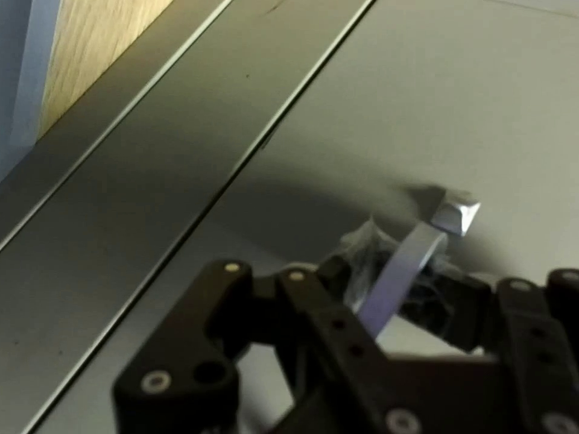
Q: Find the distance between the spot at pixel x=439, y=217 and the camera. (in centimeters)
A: roughly 17.2 centimeters
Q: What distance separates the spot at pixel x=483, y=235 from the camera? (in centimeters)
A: roughly 16.7 centimeters
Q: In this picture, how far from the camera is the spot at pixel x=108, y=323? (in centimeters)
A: roughly 19.7 centimeters
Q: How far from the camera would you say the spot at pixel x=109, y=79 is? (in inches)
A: roughly 10.5 inches
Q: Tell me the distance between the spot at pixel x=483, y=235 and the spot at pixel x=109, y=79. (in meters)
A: roughly 0.226 meters
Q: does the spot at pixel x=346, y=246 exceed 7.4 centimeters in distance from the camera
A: yes
